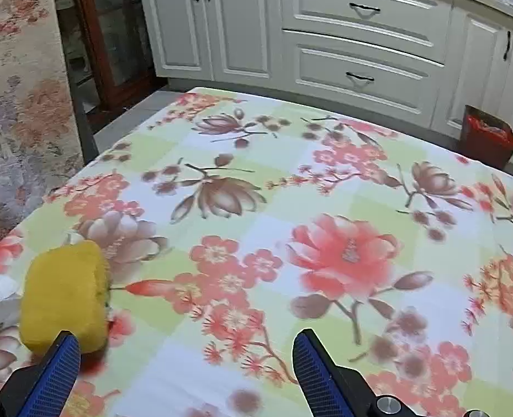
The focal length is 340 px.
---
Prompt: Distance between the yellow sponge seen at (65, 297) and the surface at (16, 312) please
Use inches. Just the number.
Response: 2.4

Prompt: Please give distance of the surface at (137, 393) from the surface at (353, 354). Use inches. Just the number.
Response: 4.6

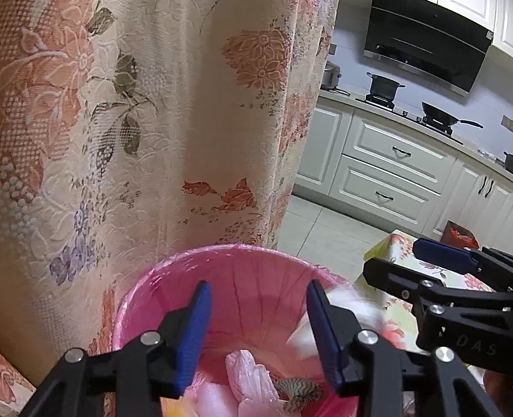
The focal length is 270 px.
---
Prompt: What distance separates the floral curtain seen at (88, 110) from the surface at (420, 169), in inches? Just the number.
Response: 69.6

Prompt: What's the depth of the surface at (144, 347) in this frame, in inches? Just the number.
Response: 2.7

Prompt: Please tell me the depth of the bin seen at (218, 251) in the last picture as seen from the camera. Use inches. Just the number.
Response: 11.5

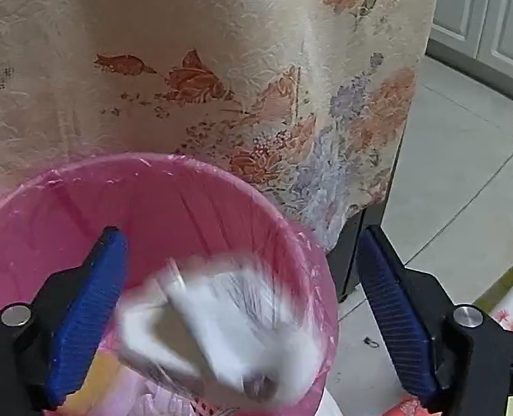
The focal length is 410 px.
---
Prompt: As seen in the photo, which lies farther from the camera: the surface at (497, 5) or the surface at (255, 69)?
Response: surface at (497, 5)

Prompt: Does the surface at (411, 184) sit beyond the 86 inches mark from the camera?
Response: No

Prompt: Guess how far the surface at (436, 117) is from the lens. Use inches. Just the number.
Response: 55.3

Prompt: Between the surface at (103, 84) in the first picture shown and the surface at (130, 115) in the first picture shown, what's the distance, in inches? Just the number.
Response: 10.3

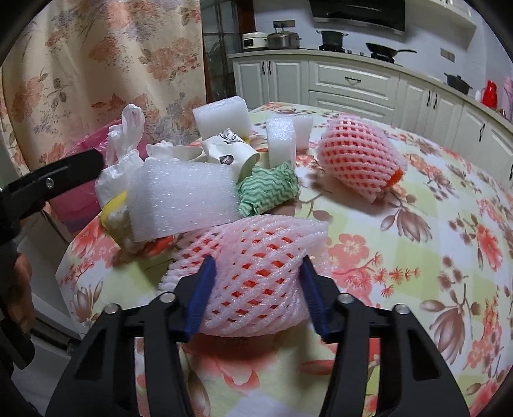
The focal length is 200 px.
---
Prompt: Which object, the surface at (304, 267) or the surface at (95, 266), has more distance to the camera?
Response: surface at (95, 266)

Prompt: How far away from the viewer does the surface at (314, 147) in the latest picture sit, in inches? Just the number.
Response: 11.3

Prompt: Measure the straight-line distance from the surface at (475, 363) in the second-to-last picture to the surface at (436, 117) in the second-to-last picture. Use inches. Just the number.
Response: 59.7

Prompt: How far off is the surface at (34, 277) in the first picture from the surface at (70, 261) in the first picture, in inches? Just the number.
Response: 1.0

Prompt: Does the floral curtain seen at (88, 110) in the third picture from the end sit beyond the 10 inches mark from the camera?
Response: No

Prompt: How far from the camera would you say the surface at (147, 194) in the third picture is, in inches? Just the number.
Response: 12.1

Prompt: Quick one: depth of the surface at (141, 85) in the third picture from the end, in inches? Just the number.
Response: 6.3

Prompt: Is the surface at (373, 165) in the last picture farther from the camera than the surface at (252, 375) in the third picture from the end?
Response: No

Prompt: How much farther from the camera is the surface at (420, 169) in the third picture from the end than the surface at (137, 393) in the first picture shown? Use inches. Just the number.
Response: 51.6

